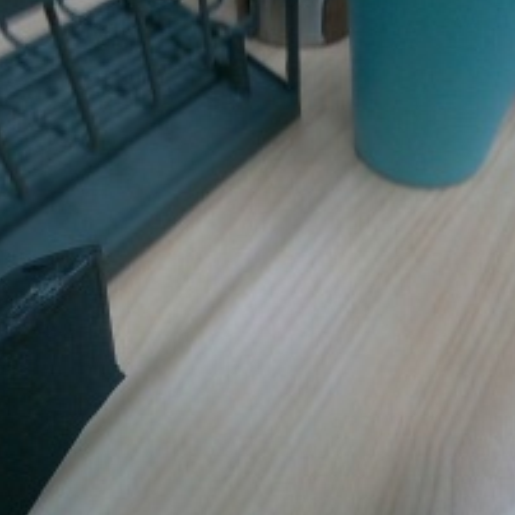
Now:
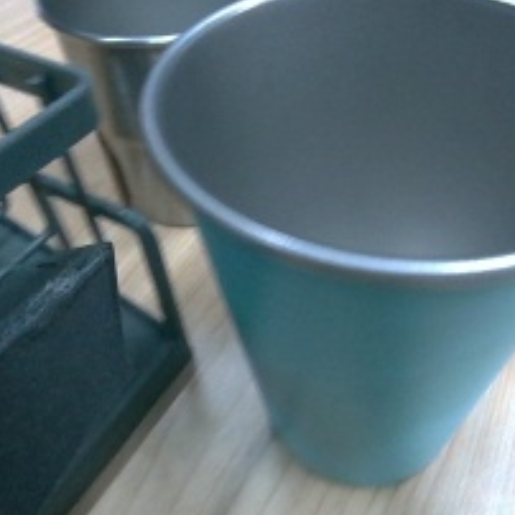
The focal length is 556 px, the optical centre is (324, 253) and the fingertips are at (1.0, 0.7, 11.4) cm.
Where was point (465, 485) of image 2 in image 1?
[491, 193]
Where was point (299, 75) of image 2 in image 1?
out of view
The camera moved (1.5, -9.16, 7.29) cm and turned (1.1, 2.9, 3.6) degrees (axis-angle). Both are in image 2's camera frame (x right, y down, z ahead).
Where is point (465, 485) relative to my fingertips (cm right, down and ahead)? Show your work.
In image 1: (491, 193)
Lens distortion: small
Corrected for the turn = (491, 193) rotated by (-1.1, -2.9, -3.6) degrees = (457, 195)
Disparity in y = 195 - 485 = -290 px
Pixels from centre = 195 - 253 = -58 px
Depth = (focal length × move down - pixels from centre × move ahead) / disparity = (556 × (-9.16) - (-58) × 7.29) / (-290) = (-5092.96 - (-422.82)) / (-290) = -4670.14 / (-290) = 16.1 cm
Right of the camera = (x - centre x) × depth / focal length = (465 - 324) × 16.1 / 556 = 4.1 cm
Down from the camera = (y - centre y) × depth / focal length = (485 - 253) × 16.1 / 556 = 6.7 cm
From the fingertips = (right, down, depth) - fingertips = (4.1, 6.7, 16.1) - (1.0, 0.7, 11.4) = (3.1, 6.0, 4.7) cm
Between the fingers? no
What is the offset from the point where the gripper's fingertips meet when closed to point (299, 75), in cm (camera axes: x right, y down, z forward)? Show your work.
In image 1: out of view, so can't triangulate
Depth ≈ 13.0 cm
Right of the camera = (x - centre x) × depth / focal length = (299 - 324) × 13.0 / 556 = -0.6 cm
Down from the camera = (y - centre y) × depth / focal length = (75 - 253) × 13.0 / 556 = -4.2 cm
From the fingertips = (right, down, depth) - fingertips = (-0.6, -4.2, 13.0) - (1.0, 0.7, 11.4) = (-1.6, -4.9, 1.6) cm
Between the fingers? no
